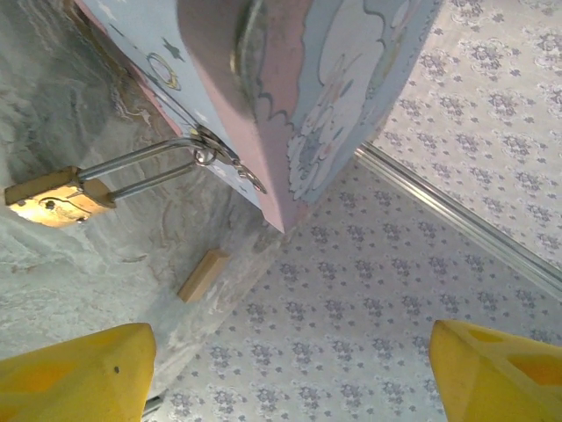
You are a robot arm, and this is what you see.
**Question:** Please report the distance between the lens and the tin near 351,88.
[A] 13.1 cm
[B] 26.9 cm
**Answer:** A

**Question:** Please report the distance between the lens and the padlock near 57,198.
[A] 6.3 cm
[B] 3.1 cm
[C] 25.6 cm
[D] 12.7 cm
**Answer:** D

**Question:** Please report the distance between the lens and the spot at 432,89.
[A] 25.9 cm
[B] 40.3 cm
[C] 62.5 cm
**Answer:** C

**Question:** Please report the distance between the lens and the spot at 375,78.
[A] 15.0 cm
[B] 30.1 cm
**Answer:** A

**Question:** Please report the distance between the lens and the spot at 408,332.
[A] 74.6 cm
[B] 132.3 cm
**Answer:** A

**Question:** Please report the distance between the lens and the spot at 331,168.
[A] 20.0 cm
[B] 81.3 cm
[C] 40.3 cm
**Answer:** A

